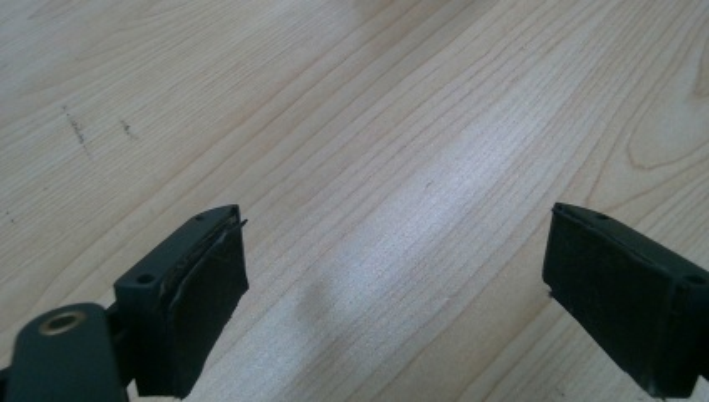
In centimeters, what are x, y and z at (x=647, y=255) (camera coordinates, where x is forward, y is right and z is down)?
(6.7, 5.5, 1.0)

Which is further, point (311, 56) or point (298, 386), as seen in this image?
point (311, 56)

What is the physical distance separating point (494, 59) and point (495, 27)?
19 mm

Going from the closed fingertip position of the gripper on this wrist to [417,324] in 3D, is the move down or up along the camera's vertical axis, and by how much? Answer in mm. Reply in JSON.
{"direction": "down", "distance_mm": 36}

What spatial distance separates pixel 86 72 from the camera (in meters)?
0.192

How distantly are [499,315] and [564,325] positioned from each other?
2.1 cm

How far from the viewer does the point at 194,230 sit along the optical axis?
0.265 feet

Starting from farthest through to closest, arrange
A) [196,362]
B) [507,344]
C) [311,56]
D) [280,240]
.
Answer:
1. [311,56]
2. [280,240]
3. [507,344]
4. [196,362]

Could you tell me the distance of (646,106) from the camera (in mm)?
144

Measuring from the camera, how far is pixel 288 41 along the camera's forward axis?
18.2 cm

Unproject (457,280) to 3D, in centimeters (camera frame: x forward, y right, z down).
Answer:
(12.9, 3.7, 2.9)

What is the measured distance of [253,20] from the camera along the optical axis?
0.190 meters

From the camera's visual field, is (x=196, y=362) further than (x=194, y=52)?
No

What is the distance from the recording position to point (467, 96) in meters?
0.157

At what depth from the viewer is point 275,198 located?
0.150 metres

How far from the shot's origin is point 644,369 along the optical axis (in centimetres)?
6.8

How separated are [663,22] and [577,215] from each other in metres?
0.137

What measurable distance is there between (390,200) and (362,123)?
0.038 m

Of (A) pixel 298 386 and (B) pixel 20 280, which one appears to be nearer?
(A) pixel 298 386

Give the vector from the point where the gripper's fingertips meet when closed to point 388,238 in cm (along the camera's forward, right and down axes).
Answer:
(2.6, 0.3, 0.8)

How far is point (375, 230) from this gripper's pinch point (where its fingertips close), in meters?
0.028

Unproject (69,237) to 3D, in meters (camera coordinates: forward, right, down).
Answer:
(0.156, -0.124, 0.016)

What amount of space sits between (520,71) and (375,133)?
7.0 centimetres

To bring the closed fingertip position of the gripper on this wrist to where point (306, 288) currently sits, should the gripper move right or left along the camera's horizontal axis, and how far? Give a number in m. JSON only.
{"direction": "left", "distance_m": 0.028}

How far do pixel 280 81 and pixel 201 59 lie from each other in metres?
0.047

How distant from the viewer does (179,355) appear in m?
0.067

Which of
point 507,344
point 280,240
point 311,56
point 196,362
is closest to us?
point 196,362
